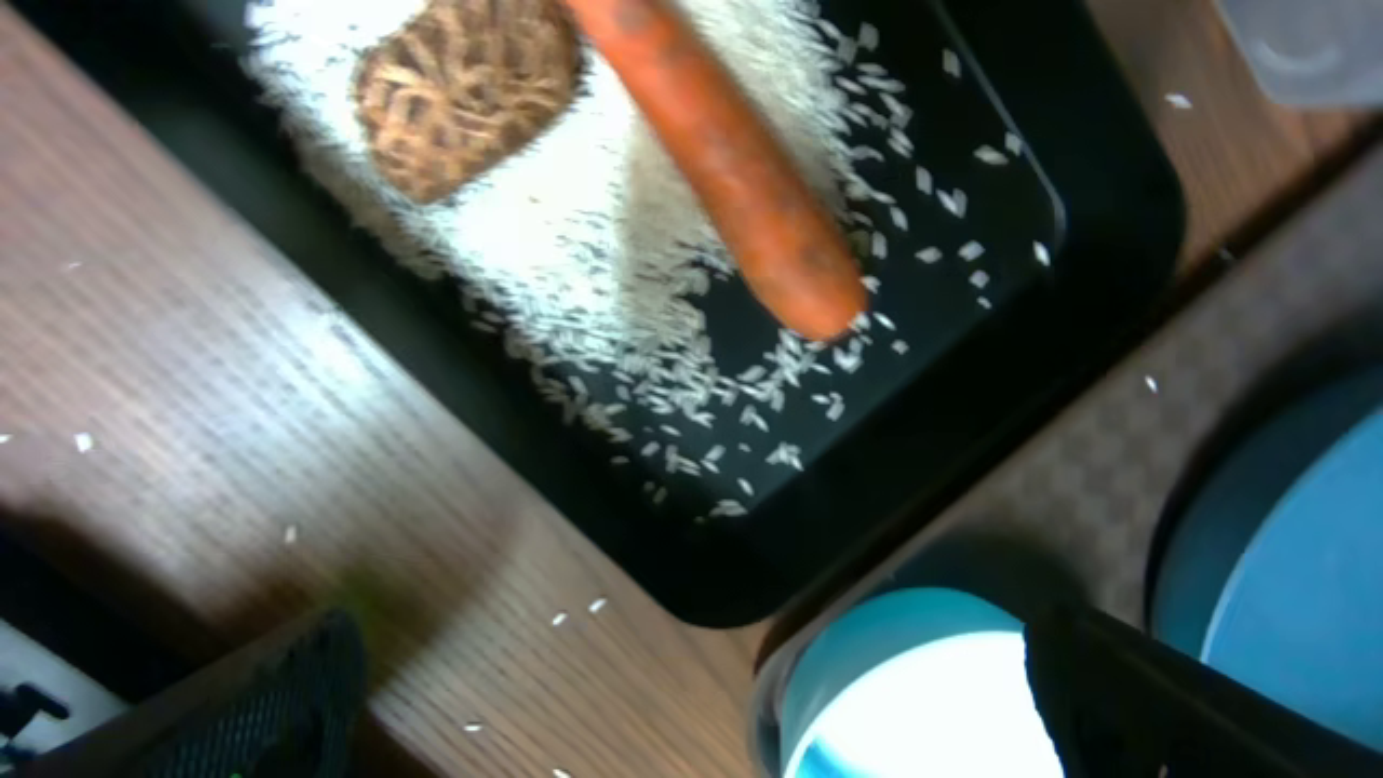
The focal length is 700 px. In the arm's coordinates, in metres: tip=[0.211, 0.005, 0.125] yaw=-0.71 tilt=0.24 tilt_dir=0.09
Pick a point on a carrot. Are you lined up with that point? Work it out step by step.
Carrot: pixel (781, 234)
Where the gripper would land: (622, 380)
Gap right in the picture ≈ 0.040 m
Gap up in the picture ≈ 0.047 m
Picture right, in the arm's axes = (cos(yaw), sin(yaw)) = (cos(-0.71), sin(-0.71)) = (0.758, -0.652)
Picture up, in the arm's axes = (-sin(yaw), cos(yaw)) = (0.652, 0.758)
Move = gap right * picture right + gap up * picture up = 0.040 * (0.758, -0.652) + 0.047 * (0.652, 0.758) = (0.061, 0.010) m
New position = tip + move = (0.211, 0.005) + (0.061, 0.010) = (0.272, 0.015) m
Distance to move = sqrt(0.061^2 + 0.010^2) = 0.062 m
Lined up (within 0.02 m)? 0.062 >= 0.02, so no
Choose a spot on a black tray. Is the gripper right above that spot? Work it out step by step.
Black tray: pixel (947, 407)
Where the gripper would land: (622, 380)
Gap right in the picture ≈ 0.102 m
Gap up in the picture ≈ -0.008 m
Picture right, in the arm's axes = (cos(yaw), sin(yaw)) = (cos(-0.71), sin(-0.71)) = (0.758, -0.652)
Picture up, in the arm's axes = (-sin(yaw), cos(yaw)) = (0.652, 0.758)
Move = gap right * picture right + gap up * picture up = 0.102 * (0.758, -0.652) + (-0.008) * (0.652, 0.758) = (0.072, -0.073) m
New position = tip + move = (0.211, 0.005) + (0.072, -0.073) = (0.283, -0.068) m
Distance to move = sqrt(0.072^2 + (-0.073)^2) = 0.103 m
Lined up (within 0.02 m)? 0.103 >= 0.02, so no
